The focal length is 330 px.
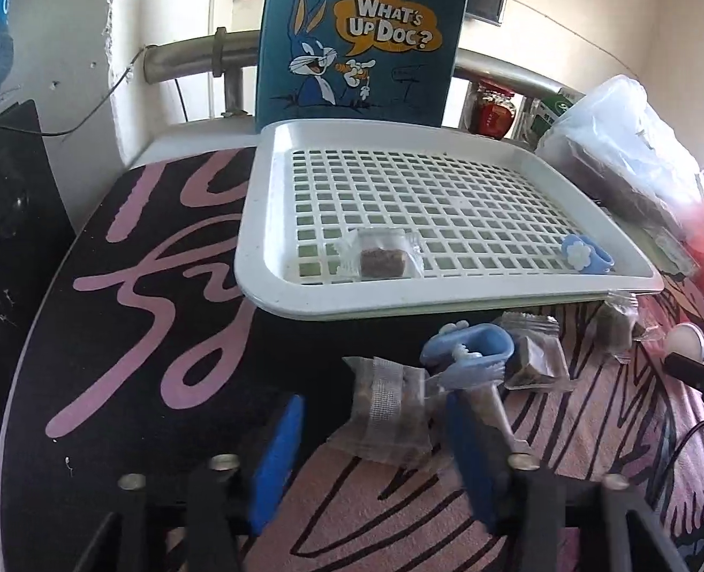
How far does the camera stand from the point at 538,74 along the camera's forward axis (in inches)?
18.85

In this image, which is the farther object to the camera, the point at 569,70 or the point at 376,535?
the point at 569,70

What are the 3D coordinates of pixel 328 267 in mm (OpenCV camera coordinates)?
(-12, -10, 177)

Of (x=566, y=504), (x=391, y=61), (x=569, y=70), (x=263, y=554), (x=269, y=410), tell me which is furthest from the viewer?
(x=569, y=70)

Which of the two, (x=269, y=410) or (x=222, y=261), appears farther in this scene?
(x=222, y=261)

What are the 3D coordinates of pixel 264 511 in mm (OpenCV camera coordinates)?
(-23, 55, 65)

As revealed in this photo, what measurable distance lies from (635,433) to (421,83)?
1.459ft

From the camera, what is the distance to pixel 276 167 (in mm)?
226

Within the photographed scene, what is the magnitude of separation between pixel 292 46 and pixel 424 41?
0.167 m

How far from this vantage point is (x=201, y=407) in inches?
4.81

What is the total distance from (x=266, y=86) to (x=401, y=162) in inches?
7.94

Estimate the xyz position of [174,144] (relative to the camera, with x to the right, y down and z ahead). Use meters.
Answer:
(-0.223, -0.182, 0.344)

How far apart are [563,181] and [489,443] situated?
329 millimetres

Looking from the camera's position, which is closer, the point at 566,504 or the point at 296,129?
the point at 566,504

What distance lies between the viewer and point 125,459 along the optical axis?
98 millimetres

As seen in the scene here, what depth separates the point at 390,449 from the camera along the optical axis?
0.370 feet

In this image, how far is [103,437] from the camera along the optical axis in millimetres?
102

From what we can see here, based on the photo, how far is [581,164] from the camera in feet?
1.185

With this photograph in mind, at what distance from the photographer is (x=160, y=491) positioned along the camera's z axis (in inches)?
2.34

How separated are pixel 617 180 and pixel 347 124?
0.372 meters

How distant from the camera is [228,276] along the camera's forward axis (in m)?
0.179

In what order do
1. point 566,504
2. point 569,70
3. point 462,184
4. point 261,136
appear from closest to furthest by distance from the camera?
point 566,504, point 261,136, point 462,184, point 569,70

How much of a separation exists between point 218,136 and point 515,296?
1.241 feet
